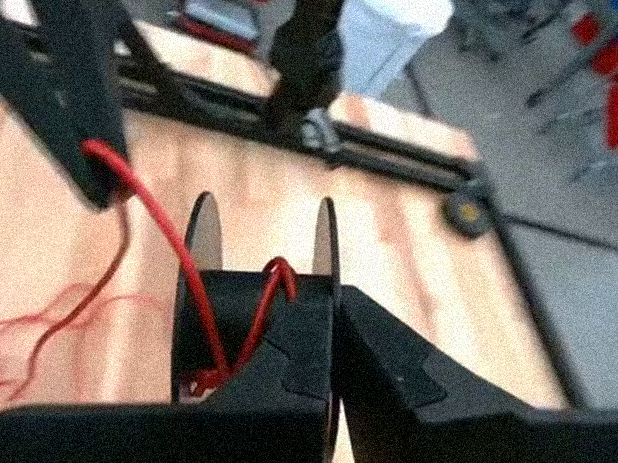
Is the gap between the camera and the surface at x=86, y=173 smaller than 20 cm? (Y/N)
Y
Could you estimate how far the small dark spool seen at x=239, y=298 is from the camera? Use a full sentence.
The camera sees the small dark spool seen at x=239, y=298 at a depth of 9.8 cm.
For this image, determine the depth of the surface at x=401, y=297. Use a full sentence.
The range from the camera to the surface at x=401, y=297 is 58.1 cm.
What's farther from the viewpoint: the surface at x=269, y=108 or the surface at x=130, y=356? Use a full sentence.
Looking at the surface at x=269, y=108 and the surface at x=130, y=356, the one further back is the surface at x=269, y=108.
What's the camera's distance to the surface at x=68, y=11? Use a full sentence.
Along the camera's viewing axis, the surface at x=68, y=11 is 9.4 cm out.
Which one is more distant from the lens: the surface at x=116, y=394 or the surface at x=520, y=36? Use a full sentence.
Of the pair the surface at x=116, y=394 and the surface at x=520, y=36, the one farther out is the surface at x=520, y=36.
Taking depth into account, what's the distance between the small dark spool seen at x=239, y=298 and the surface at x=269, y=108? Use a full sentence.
A straight line from the small dark spool seen at x=239, y=298 to the surface at x=269, y=108 would be 54.5 cm long.
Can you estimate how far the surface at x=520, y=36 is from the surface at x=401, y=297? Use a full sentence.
The distance from the surface at x=401, y=297 to the surface at x=520, y=36 is 397.9 cm.
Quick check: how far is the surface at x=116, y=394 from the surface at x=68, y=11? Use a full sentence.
The real-world distance between the surface at x=116, y=394 and the surface at x=68, y=11 is approximately 34.2 cm.
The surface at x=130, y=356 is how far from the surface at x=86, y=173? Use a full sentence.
The surface at x=86, y=173 and the surface at x=130, y=356 sit about 33.3 cm from each other.
